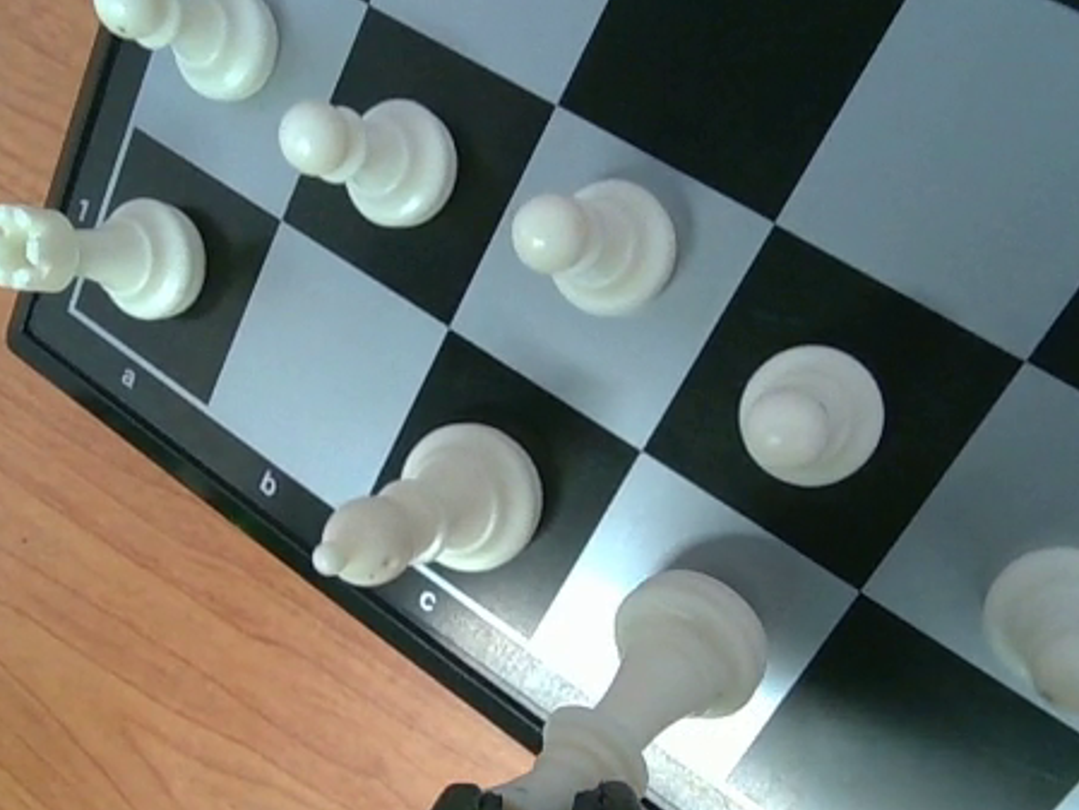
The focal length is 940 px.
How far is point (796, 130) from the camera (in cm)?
10.7
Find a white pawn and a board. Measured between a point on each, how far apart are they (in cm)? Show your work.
White pawn: at (390, 155), depth ≈ 11.6 cm
Board: at (981, 162), depth ≈ 10.0 cm
Gap in the image plane ≈ 6.6 cm
Depth gap = 11.6 - 10.0 = 1.6 cm
Straight-line distance = √(gap in the image plane² + depth gap²) = √(6.6² + 1.6²) = 6.8 cm
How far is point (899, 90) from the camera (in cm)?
10.2
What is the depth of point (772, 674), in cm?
11.8
